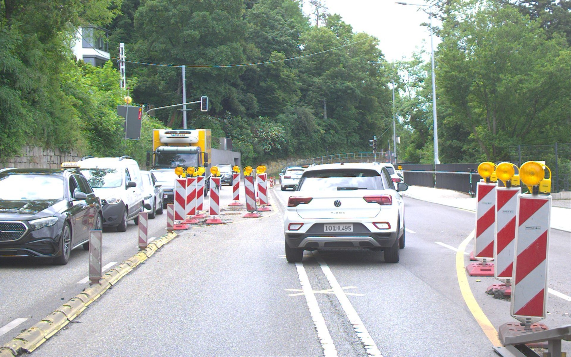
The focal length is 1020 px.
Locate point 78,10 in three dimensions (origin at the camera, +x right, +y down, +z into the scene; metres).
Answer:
(-6.53, -5.19, 32.46)

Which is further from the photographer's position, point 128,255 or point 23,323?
point 128,255

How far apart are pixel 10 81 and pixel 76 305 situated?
20389mm

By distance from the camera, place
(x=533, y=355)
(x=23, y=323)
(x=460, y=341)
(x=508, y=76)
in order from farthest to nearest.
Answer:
(x=508, y=76), (x=23, y=323), (x=460, y=341), (x=533, y=355)

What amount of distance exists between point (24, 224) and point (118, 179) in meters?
11.1

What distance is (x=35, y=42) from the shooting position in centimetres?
3149

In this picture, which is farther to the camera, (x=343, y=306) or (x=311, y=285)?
(x=311, y=285)

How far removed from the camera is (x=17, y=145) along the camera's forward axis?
28381 mm

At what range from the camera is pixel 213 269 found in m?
15.3

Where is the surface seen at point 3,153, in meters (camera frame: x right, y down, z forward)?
(-7.60, -0.59, 27.69)

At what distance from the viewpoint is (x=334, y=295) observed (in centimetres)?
1218

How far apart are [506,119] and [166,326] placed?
1477 inches

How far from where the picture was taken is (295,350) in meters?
8.68

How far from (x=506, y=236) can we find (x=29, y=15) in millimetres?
23940

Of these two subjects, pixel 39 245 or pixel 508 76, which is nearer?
pixel 39 245

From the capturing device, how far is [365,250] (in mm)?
14716

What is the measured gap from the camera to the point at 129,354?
8362 mm

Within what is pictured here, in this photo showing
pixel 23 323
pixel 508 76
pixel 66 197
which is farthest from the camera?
pixel 508 76

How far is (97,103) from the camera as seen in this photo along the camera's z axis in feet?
145

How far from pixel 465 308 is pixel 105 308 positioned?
3.92m

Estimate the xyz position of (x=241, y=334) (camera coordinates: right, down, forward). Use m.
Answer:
(-0.39, 1.46, 9.38)

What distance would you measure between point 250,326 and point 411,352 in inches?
80.6

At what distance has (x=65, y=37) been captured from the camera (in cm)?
3324
